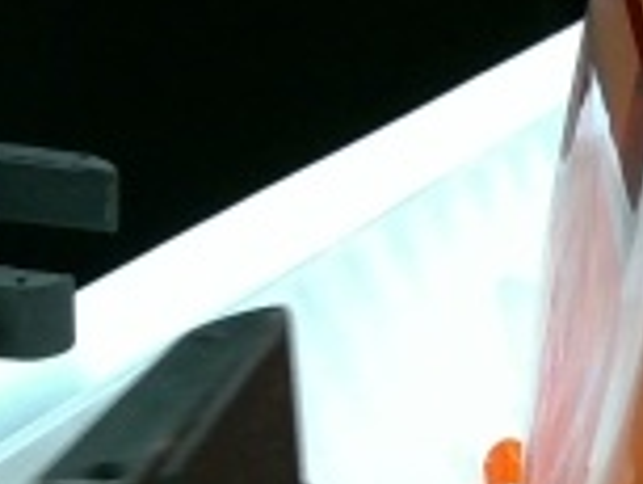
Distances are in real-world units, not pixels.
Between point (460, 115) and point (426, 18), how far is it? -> The distance is about 906 mm.
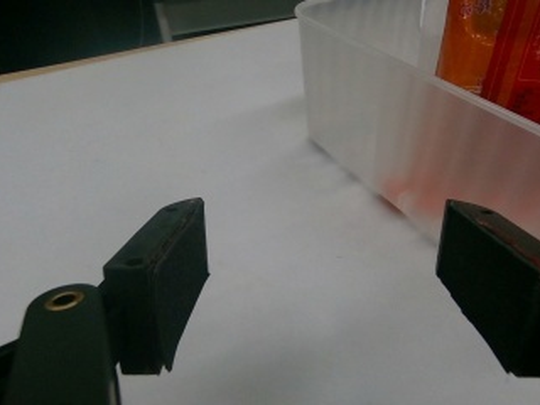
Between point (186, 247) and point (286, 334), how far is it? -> The distance is about 108 mm.
